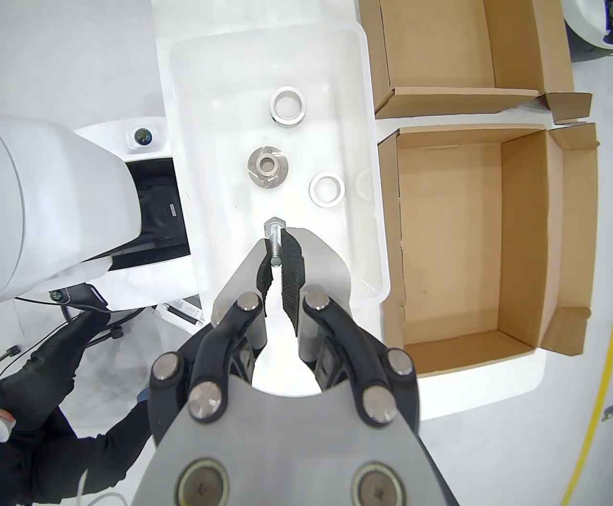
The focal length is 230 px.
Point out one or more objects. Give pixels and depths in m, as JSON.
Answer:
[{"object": "flange", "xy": [268, 166], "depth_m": 0.306}, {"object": "white tray", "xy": [370, 158], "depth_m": 0.236}, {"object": "bolt", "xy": [275, 235], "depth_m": 0.130}]

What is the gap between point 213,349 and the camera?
71mm

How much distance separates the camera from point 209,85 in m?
0.306

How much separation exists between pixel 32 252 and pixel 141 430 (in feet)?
2.838

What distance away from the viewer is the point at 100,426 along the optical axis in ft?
3.792

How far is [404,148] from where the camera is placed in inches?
12.70

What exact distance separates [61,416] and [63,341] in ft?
1.002

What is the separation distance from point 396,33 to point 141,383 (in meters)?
1.556

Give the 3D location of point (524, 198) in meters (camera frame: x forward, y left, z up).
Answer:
(0.304, -0.332, 0.067)

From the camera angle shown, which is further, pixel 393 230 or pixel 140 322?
pixel 140 322

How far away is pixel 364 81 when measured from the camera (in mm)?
224

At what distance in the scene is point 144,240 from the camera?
2.464ft

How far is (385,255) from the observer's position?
249mm

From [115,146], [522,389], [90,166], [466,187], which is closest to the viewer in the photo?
[90,166]

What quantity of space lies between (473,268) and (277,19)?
0.464 meters

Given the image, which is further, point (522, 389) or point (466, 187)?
point (522, 389)

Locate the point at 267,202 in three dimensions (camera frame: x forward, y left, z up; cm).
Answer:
(33.0, 3.8, 6.1)

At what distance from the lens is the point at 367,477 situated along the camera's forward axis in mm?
45
